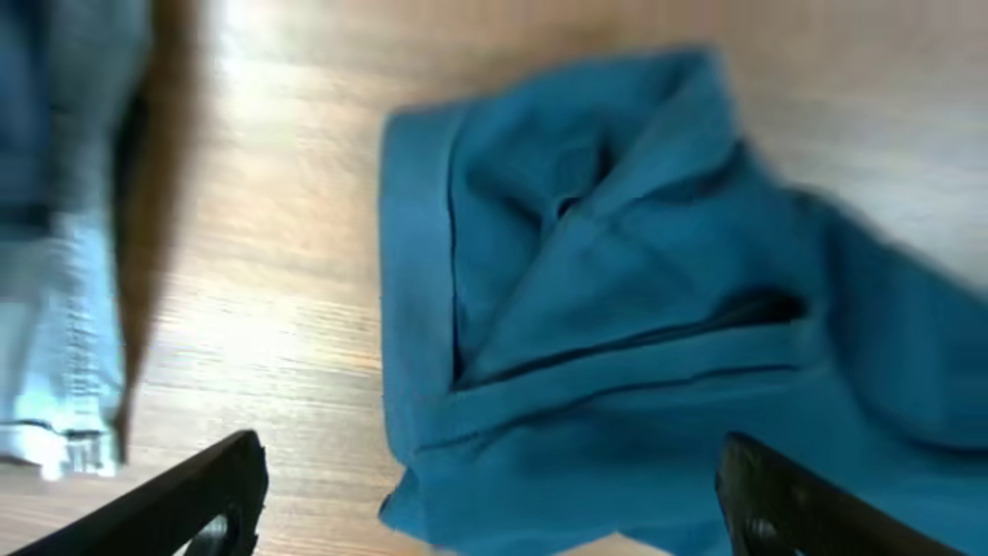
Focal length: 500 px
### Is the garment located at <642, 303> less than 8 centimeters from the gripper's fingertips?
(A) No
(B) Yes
A

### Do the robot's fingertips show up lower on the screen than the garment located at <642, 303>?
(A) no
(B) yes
B

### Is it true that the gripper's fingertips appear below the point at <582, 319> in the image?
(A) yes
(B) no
A

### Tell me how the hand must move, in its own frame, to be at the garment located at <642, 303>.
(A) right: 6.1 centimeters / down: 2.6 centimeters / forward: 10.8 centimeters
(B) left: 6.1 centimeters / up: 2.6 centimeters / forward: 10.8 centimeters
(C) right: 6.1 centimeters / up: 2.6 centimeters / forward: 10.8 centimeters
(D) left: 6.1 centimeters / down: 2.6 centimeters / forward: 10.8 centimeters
A

